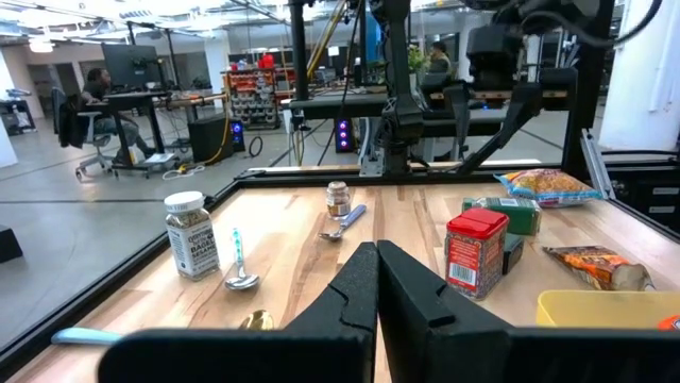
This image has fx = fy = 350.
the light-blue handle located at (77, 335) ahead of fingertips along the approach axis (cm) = 18
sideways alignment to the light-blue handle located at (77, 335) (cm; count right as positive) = -28
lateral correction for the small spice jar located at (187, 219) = left
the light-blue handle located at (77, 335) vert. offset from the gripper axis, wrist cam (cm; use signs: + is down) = 20
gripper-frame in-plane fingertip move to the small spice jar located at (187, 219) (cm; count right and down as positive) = -20, 12
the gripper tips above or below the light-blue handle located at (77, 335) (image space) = above
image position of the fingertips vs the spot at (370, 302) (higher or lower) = higher
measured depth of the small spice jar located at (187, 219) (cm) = 42
